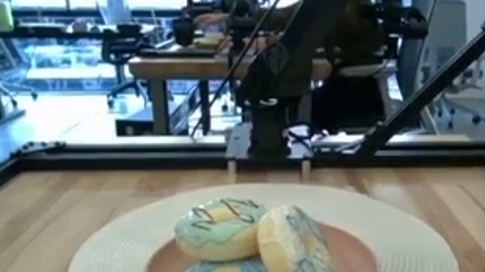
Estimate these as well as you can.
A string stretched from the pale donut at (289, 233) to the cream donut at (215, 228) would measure 2.6 inches.
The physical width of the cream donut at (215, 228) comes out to 2.7 inches.
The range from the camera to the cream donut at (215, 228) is 15.9 inches.
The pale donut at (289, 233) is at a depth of 14.7 inches.
